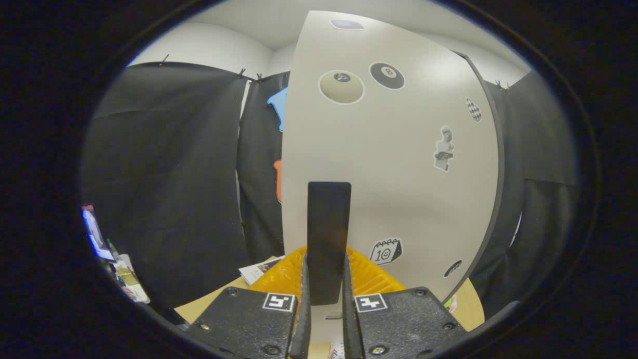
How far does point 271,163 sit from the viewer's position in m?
0.906

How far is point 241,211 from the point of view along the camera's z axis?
962 mm

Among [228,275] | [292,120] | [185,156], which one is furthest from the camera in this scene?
[228,275]

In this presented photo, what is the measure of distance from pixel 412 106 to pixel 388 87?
43mm

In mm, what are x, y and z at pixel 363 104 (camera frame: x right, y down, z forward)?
(52, -102, 175)

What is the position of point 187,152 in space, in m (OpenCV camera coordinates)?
(-0.701, -0.169, 0.674)

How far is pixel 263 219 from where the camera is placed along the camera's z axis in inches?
35.96

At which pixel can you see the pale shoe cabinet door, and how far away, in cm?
(398, 166), 18.2 cm

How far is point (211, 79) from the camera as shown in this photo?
27.04 inches

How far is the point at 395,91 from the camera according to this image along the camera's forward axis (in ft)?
0.577

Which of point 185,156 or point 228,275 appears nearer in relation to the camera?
point 185,156

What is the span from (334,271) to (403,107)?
0.228 m

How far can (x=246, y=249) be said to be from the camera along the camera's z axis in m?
0.950

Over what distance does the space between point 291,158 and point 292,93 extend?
88mm

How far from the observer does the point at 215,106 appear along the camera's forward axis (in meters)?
0.770

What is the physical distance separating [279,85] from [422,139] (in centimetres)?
105.4

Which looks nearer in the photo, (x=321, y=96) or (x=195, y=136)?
(x=321, y=96)

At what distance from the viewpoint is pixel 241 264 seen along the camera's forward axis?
2.933 feet

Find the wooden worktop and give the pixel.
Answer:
(468, 307)

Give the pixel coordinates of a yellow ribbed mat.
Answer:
(372, 279)
